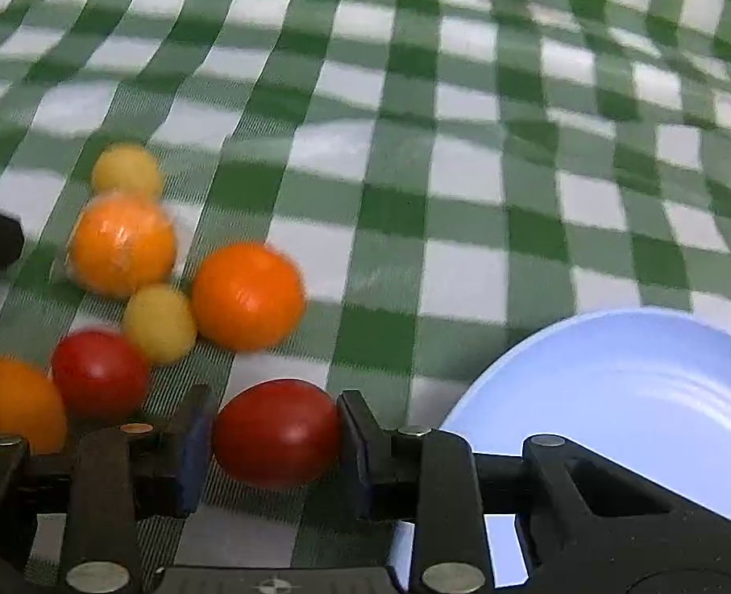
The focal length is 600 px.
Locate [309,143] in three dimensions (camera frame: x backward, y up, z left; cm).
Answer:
(-25.4, 6.6, 2.3)

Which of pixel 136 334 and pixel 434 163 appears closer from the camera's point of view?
pixel 136 334

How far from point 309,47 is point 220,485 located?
231 mm

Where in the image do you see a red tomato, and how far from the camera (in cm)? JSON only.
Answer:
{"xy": [279, 433], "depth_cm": 12.7}

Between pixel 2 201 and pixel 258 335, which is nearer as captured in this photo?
pixel 258 335

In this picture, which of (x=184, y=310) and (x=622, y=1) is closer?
(x=184, y=310)

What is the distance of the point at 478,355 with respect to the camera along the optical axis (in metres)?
0.211

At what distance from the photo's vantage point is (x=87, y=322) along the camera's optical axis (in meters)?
0.198

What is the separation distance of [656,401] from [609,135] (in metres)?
0.148

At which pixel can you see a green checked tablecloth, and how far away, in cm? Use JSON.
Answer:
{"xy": [444, 85], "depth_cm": 30.1}

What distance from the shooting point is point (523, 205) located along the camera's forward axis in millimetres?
253

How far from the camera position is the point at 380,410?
19.6 cm

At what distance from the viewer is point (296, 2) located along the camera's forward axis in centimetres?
32.3

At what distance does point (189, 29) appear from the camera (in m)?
0.302

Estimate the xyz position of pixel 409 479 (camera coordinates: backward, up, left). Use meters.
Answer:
(-0.096, -0.030, -0.008)

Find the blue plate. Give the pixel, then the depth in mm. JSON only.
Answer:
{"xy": [686, 367], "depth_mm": 205}

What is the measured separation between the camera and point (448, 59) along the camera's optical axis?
0.310m

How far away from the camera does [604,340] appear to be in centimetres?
19.7

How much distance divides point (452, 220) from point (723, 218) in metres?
0.157

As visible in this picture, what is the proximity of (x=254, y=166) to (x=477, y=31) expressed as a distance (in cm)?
17.0
